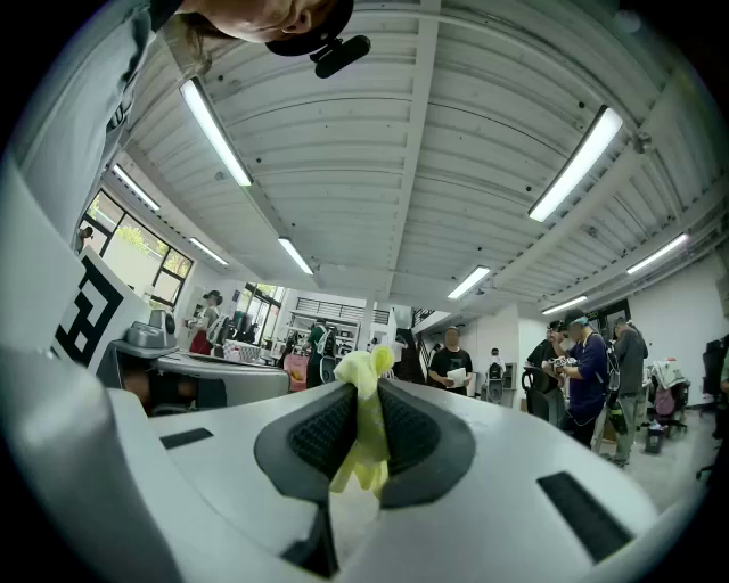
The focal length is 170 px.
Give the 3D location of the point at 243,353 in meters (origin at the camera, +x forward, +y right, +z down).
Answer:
(3.232, -2.805, 1.324)

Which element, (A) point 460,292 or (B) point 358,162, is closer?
(B) point 358,162

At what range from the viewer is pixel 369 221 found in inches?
95.22

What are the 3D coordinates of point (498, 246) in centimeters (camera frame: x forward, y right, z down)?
(231.0, 206.6, -76.5)

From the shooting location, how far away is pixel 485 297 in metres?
3.927

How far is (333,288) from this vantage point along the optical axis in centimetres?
501.3

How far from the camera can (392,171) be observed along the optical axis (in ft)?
5.288

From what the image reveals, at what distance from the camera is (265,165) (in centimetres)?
162.4

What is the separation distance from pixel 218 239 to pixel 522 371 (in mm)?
7979

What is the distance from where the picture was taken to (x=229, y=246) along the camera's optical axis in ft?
11.539

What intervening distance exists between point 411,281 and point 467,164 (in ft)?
9.475

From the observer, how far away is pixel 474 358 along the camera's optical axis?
490.2 cm

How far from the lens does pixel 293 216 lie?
2.508 metres

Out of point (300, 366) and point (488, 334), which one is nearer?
point (300, 366)

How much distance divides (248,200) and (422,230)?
271.4cm

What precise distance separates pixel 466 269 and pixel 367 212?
2.231m

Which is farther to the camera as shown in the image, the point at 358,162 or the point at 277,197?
the point at 277,197

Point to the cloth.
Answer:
(365,427)
